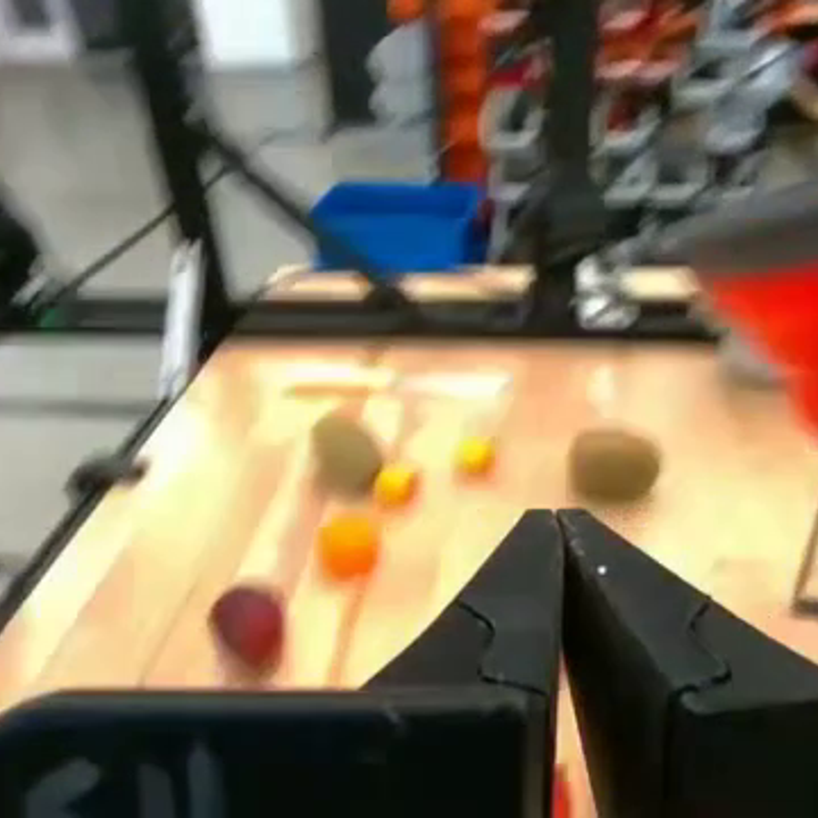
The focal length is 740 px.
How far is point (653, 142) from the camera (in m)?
2.211
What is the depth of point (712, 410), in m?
0.656
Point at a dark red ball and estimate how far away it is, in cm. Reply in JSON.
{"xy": [246, 614], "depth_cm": 42.7}
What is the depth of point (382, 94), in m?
2.707
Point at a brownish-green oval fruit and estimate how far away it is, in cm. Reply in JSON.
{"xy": [610, 455], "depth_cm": 54.5}
